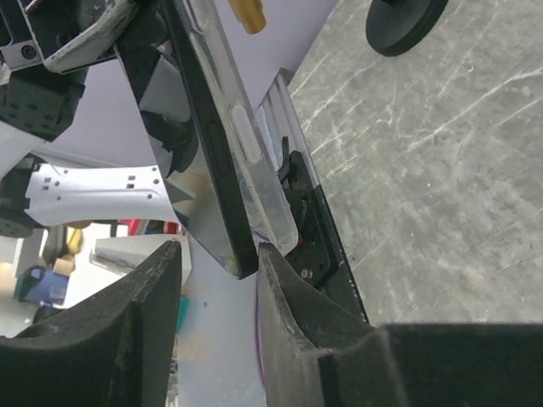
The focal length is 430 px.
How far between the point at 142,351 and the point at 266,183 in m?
0.068

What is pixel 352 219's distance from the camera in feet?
1.505

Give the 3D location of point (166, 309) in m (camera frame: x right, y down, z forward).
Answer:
(-0.030, 0.031, 0.124)

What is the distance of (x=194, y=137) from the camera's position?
125 millimetres

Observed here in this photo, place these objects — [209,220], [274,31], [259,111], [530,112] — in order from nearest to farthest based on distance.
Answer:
[209,220] → [530,112] → [274,31] → [259,111]

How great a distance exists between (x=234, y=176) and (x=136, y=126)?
0.667 meters

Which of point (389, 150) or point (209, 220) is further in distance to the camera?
point (389, 150)

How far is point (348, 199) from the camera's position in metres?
0.475

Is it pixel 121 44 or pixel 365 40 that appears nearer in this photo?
pixel 121 44

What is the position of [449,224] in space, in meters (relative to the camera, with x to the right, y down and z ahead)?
(0.137, 0.016, 0.346)

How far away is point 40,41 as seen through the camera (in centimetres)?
16.1

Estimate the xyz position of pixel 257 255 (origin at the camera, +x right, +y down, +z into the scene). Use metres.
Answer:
(-0.005, 0.017, 0.140)

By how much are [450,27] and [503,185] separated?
6.59 inches

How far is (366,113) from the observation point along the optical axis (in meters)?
0.482

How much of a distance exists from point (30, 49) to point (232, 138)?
0.110 m

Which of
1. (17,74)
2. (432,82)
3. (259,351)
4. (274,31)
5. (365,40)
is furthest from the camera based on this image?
(274,31)

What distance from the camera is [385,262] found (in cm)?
40.1

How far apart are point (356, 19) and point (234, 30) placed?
19.9 centimetres

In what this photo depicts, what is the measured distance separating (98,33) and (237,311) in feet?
1.816

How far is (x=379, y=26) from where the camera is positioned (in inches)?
18.31

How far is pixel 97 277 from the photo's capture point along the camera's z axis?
112.50 inches

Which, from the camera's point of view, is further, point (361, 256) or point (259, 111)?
point (259, 111)

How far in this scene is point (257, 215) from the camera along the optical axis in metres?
0.142
